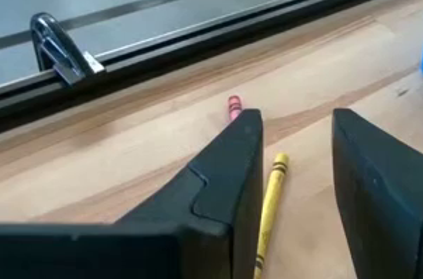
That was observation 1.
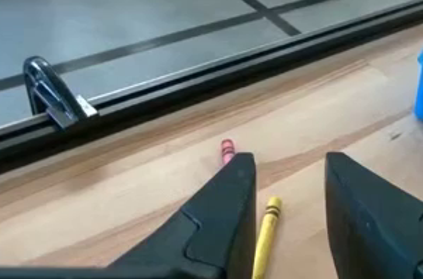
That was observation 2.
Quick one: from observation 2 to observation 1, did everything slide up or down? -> up
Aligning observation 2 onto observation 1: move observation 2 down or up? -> up
